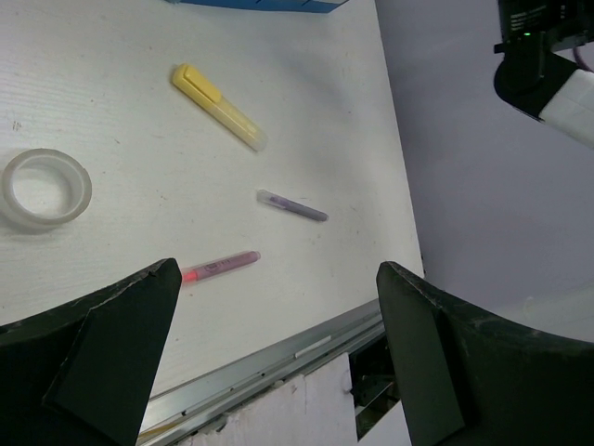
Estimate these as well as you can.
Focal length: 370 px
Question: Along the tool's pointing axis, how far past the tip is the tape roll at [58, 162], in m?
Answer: 0.101 meters from the fingertips.

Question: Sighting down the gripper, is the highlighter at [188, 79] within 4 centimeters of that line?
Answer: No

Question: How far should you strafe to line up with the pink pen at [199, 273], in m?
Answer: Should be 0.075 meters left.

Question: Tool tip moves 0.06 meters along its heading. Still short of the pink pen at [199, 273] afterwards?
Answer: Yes

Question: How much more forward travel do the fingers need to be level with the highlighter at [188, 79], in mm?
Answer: 231 millimeters from the fingertips.

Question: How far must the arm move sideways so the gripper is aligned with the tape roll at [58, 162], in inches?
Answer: Approximately 5.8 inches left.

